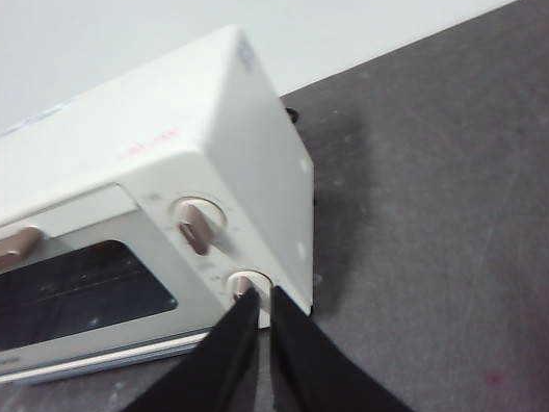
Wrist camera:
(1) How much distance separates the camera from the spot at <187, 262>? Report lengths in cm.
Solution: I'd estimate 34.0 cm.
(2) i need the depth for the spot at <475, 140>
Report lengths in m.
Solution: I'd estimate 0.484 m.
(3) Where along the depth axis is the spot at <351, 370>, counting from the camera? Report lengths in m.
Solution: The depth is 0.081 m.
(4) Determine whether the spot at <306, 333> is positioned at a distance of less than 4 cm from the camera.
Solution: no
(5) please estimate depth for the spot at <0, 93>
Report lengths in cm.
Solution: 78.2 cm.
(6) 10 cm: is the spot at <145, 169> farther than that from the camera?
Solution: yes
